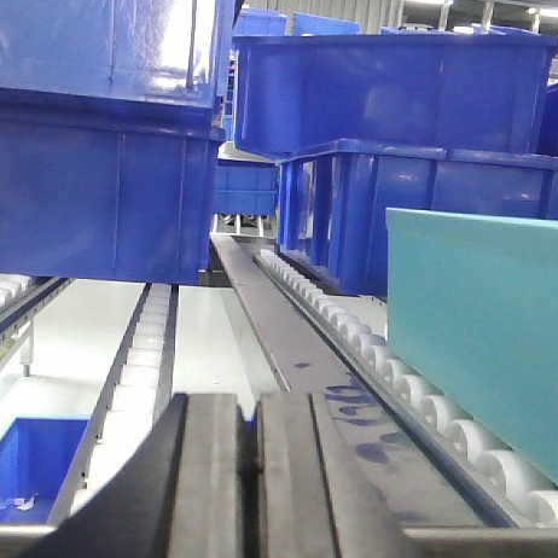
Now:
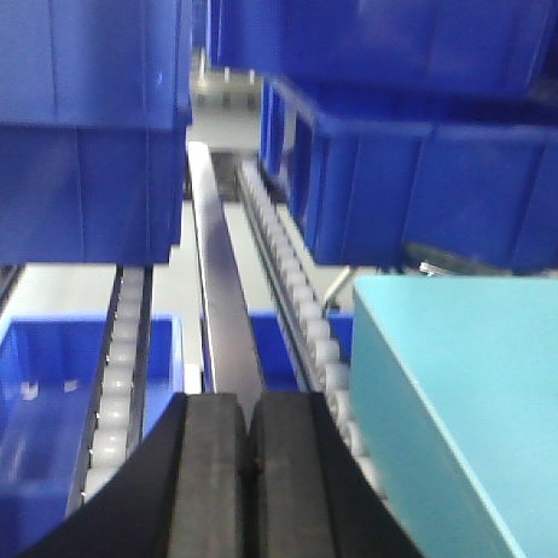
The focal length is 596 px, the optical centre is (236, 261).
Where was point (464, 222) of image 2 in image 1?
hidden
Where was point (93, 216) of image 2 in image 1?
[127, 221]
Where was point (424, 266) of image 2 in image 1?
hidden
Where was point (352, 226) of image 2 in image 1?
[375, 247]
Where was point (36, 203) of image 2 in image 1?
[74, 206]
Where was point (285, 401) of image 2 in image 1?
on the gripper
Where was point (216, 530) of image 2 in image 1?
on the gripper
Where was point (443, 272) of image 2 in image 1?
hidden
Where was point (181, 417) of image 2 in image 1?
on the gripper
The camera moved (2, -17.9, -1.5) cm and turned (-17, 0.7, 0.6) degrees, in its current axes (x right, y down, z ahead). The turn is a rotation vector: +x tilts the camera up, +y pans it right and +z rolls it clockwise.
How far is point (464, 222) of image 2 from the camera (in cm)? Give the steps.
Match in image 1: hidden, so can't triangulate
Depth by eye ≈ 67.9 cm
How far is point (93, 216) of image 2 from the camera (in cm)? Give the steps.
Match in image 1: (127, 221)
Lens distortion: small
Without the rotation = (127, 221) rotated by (17, -0.7, -0.6) degrees = (110, 35)
Parallax in y = 35 - 216 = -181 px
Pixels from centre = 35 - 261 = -226 px
Depth = (focal length × move down - pixels from centre × move ahead) / parallax = (596 × (-17.9) - (-226) × (-1.5)) / (-181) = (-10668.4 - 339) / (-181) = -11007.4 / (-181) = 60.8 cm
